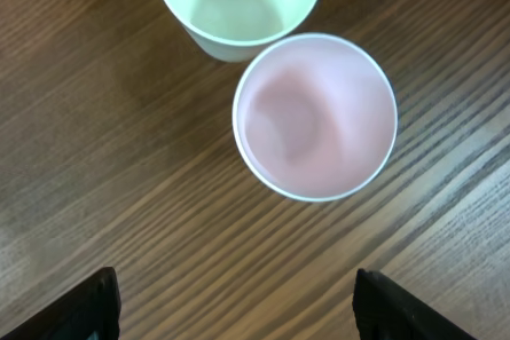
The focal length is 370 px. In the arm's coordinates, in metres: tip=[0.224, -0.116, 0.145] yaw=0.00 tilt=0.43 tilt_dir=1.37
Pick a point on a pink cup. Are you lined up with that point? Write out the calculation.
Pink cup: pixel (314, 110)
Where the gripper would land: (225, 198)
Gap right in the picture ≈ 0.059 m
Gap up in the picture ≈ 0.061 m
Picture right, in the arm's axes = (cos(yaw), sin(yaw)) = (cos(0.00), sin(0.00)) = (1.000, 0.000)
Picture up, in the arm's axes = (-sin(yaw), cos(yaw)) = (0.000, 1.000)
Move = gap right × picture right + gap up × picture up = 0.059 × (1.000, 0.000) + 0.061 × (0.000, 1.000) = (0.059, 0.061) m
Goal = tip + move = (0.224, -0.116) + (0.059, 0.061) = (0.283, -0.055) m
Length of the move = √(0.059² + 0.061²) = 0.085 m
Lined up (within 0.02 m)? 0.085 ≥ 0.02, so no
